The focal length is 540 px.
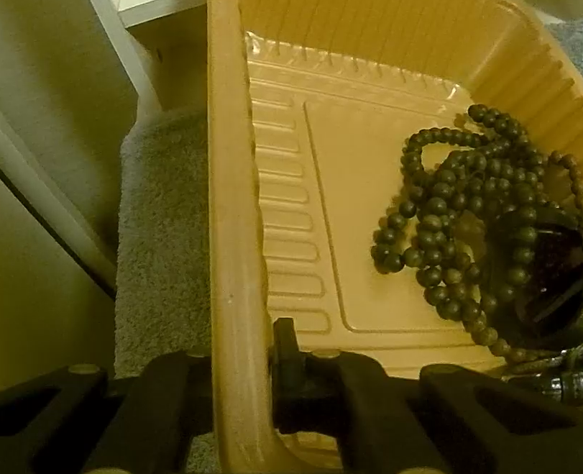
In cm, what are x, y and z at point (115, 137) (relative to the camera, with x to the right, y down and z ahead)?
(-17.7, -10.0, 51.2)

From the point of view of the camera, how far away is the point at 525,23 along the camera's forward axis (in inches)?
11.11

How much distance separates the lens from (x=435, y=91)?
0.306 m

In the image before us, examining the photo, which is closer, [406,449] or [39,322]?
[406,449]

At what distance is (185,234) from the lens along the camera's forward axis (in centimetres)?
30.3

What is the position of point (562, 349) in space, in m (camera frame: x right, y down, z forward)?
(0.113, 0.048, 0.199)

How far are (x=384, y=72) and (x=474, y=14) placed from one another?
6.7 centimetres

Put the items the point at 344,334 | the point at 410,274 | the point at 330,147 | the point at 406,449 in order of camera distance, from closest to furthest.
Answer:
1. the point at 406,449
2. the point at 344,334
3. the point at 410,274
4. the point at 330,147

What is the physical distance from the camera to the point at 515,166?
10.21 inches

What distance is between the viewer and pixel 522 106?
28.4cm

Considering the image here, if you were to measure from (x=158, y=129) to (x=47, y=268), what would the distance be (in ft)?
0.744

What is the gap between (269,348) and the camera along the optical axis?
0.388 ft

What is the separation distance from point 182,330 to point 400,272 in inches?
4.69

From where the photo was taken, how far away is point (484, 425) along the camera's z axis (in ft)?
0.237

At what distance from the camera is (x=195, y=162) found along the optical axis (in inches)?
13.02

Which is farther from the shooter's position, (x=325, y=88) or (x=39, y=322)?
(x=39, y=322)

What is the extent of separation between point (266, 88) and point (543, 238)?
0.486 feet

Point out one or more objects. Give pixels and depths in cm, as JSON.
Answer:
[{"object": "orange tray", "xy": [233, 189], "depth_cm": 13.6}]
